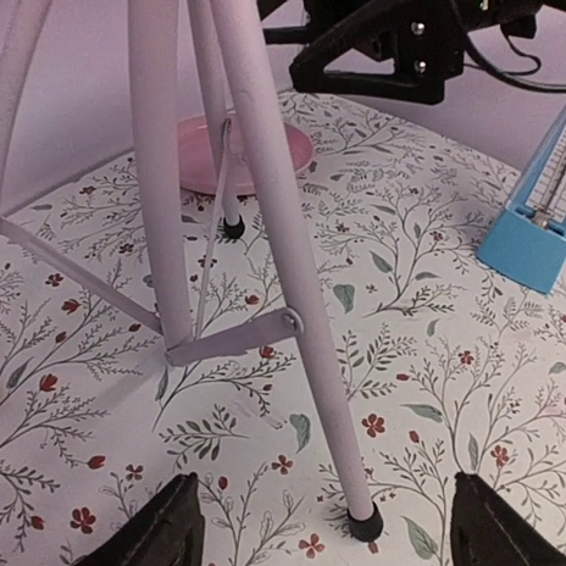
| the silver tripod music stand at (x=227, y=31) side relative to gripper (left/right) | left |
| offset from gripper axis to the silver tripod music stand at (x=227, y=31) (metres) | left: 0.028, up: 0.109 |
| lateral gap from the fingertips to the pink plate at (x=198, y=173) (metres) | left: 0.147 |
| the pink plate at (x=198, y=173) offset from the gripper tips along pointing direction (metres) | 0.398 |
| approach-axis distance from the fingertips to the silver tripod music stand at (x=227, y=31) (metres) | 0.057 |
